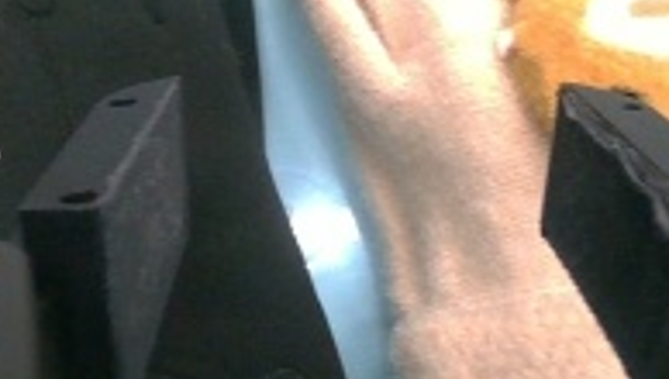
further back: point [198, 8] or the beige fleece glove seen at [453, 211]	Point [198, 8]
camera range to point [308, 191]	18.2 centimetres
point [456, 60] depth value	14.5 centimetres
